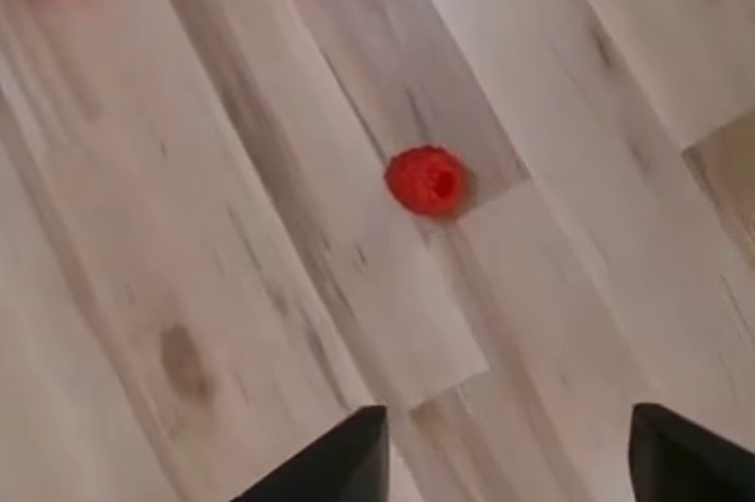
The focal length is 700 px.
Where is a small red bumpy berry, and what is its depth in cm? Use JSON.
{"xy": [423, 181], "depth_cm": 22.5}
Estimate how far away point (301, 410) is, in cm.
26.0
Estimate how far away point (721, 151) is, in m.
0.219
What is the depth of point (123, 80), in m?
0.278
